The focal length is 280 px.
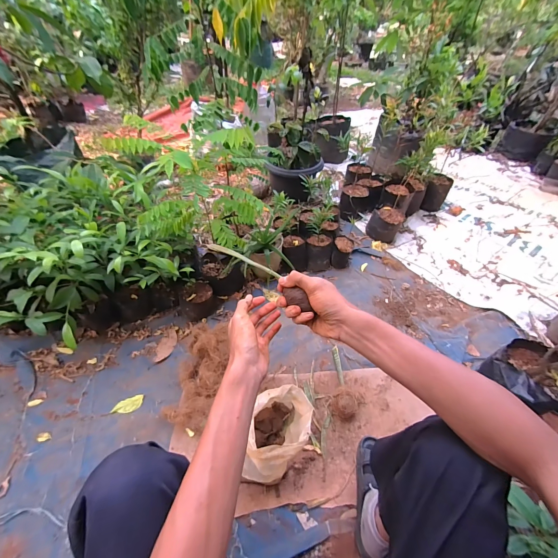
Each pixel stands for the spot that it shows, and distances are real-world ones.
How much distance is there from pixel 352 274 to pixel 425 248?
49.7 centimetres

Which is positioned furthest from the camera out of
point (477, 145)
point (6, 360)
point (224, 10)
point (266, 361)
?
point (477, 145)

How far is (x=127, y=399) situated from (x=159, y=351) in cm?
18.8

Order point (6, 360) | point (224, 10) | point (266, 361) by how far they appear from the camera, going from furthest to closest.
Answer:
1. point (6, 360)
2. point (224, 10)
3. point (266, 361)

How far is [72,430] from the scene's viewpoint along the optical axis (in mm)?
842

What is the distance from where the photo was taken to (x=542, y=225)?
175.1cm

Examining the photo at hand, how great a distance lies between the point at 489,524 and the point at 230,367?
332 mm

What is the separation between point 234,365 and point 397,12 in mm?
2219

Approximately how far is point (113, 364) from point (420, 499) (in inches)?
40.58

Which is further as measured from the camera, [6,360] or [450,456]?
[6,360]

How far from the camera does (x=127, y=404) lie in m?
0.900

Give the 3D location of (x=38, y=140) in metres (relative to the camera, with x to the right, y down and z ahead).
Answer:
(-1.187, -0.684, 1.391)

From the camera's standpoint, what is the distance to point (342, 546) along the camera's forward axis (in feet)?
2.145

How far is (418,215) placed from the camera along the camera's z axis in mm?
1739

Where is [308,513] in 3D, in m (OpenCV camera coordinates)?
(0.073, 0.587, 0.707)

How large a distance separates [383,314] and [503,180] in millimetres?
1918

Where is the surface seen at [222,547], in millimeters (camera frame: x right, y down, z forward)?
(-59, 281, 295)

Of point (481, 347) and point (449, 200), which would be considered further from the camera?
point (449, 200)

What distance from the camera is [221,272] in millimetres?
1162

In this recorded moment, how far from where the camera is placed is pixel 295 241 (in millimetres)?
1283

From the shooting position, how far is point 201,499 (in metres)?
0.299

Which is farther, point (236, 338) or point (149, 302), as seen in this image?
point (149, 302)

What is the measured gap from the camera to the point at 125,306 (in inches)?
43.97
